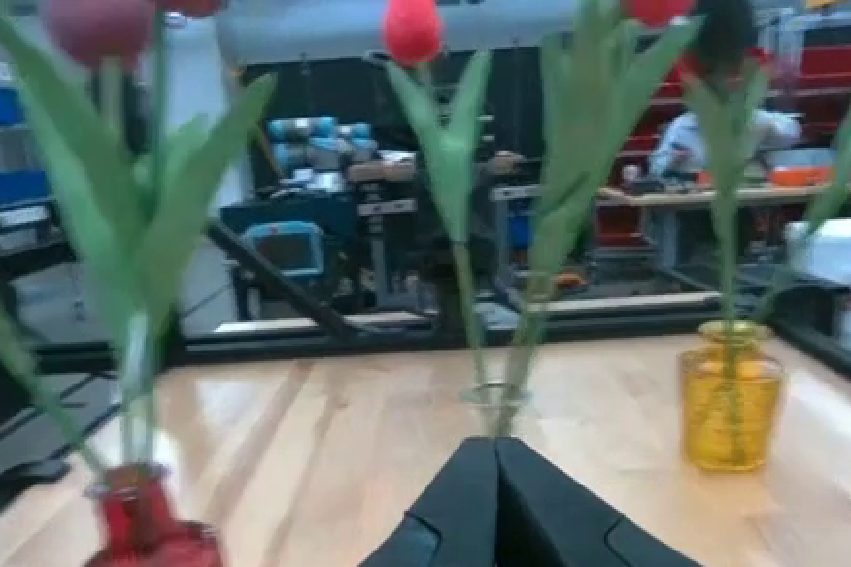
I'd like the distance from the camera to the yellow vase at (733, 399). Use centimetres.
43.9 cm
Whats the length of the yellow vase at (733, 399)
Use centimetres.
10.0 cm
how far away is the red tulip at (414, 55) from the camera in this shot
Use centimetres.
35.5 cm
